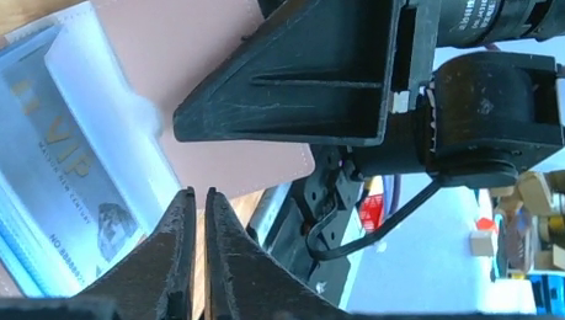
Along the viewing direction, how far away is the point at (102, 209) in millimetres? Depth: 209 mm.
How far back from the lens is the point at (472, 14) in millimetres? Roughly 219 mm from the viewpoint.
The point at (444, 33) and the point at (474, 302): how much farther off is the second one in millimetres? Estimated 594 mm.
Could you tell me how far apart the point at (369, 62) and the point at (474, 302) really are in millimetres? About 705 mm.
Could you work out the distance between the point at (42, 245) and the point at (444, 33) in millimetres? I get 177 mm.
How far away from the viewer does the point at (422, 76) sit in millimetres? Maybe 211 mm.
